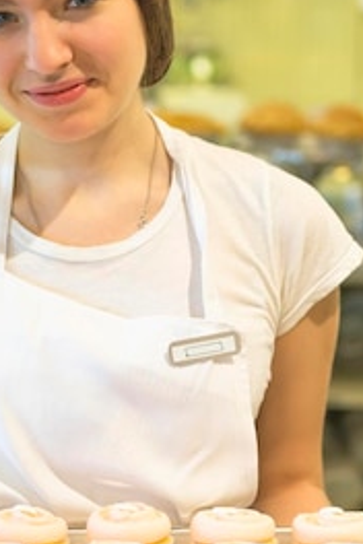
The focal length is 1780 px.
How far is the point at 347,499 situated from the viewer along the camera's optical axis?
154 inches

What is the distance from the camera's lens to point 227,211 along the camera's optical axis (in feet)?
5.81

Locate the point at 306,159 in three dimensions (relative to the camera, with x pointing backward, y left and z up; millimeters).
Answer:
(-3932, -273, 246)

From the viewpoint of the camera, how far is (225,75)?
25.6 feet

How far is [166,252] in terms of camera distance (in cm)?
174

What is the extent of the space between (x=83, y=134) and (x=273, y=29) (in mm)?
6241

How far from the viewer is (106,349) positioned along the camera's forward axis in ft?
5.53

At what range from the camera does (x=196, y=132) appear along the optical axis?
13.0 ft

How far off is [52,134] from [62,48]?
0.29 ft

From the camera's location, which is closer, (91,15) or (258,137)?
(91,15)

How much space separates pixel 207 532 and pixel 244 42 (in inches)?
250

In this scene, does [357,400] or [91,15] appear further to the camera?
[357,400]

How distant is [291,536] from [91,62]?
48 centimetres

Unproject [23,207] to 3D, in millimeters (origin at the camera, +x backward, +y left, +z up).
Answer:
(-1783, 158, 65)

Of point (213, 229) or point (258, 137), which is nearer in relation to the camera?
point (213, 229)

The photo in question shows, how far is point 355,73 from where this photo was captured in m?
7.87

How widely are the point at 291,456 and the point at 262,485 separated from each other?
0.05 meters

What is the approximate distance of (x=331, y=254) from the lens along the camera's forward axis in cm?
180

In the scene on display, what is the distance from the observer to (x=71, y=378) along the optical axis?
1.68m

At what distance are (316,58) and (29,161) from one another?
6.16m

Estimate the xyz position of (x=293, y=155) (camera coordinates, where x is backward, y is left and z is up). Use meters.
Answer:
(-3.94, -0.25, 0.26)
